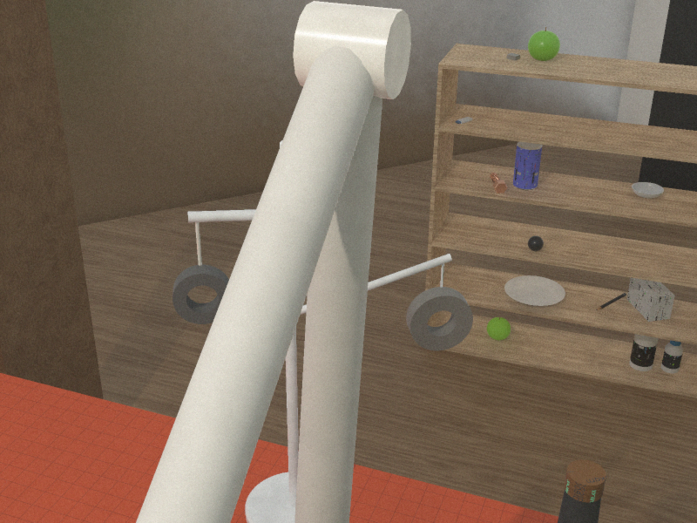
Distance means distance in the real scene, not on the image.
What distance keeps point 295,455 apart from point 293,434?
3.1cm

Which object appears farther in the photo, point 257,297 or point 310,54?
point 310,54

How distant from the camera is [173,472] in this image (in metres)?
0.444

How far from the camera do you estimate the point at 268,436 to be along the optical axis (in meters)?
2.328

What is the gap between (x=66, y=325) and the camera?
204.9cm

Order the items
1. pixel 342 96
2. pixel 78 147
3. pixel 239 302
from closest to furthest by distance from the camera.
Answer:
pixel 239 302
pixel 342 96
pixel 78 147

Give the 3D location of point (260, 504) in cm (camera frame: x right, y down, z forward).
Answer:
(-10.4, 28.8, 108.0)

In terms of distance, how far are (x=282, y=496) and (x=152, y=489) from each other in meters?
0.667

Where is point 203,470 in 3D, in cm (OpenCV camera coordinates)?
(-7.1, 10.2, 44.3)

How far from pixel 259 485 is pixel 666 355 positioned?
1.765 m

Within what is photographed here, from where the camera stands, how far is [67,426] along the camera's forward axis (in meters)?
1.225

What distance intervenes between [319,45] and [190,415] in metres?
0.254

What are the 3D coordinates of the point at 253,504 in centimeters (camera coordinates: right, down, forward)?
(-11.3, 28.8, 108.0)

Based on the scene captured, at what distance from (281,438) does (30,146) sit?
0.965 metres

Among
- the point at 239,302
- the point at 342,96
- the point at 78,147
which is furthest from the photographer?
the point at 78,147

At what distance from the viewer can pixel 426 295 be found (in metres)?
0.958

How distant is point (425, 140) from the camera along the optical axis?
12.891 feet

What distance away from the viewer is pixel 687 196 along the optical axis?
2.413 m

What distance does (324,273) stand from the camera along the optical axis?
2.082ft

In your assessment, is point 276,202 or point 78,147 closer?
point 276,202

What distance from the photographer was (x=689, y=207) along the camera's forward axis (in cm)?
235.5

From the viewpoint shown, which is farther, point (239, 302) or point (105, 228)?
point (105, 228)

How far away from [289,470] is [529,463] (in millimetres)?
1327
